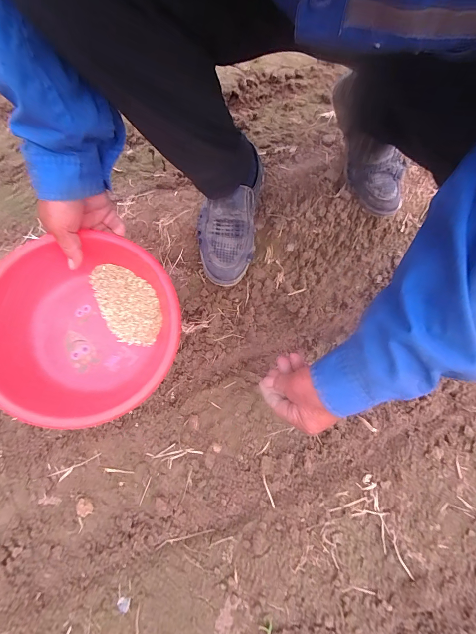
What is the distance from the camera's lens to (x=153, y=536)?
1.714 feet

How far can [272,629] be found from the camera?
0.48m

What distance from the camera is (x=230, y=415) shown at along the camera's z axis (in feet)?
1.88

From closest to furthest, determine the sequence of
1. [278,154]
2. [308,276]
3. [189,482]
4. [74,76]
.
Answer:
[74,76], [189,482], [308,276], [278,154]

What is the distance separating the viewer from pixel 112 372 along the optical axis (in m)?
0.44

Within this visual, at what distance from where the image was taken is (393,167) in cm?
60.2

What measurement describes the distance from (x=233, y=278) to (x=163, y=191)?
28.9 centimetres

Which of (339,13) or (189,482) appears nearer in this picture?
(339,13)

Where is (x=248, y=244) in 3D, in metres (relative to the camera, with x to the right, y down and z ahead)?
(0.019, -0.135, 0.556)

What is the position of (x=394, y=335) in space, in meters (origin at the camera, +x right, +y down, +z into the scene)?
(0.148, 0.016, 0.301)

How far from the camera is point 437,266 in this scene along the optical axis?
0.907ft

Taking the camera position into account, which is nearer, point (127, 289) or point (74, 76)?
point (74, 76)

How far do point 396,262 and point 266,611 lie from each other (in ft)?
2.12

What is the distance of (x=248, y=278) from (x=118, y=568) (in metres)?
0.54

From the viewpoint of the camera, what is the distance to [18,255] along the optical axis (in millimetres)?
385

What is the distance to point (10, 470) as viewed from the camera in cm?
54.6

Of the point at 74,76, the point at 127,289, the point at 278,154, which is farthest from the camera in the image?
the point at 278,154

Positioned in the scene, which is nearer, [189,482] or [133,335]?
[133,335]

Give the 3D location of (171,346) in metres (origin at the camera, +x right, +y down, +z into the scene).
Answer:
(-0.086, 0.036, 0.392)

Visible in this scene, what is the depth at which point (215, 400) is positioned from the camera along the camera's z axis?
584 millimetres

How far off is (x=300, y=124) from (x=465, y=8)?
646mm

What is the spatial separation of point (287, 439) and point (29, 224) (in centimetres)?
72.5

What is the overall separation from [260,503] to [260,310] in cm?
33.5
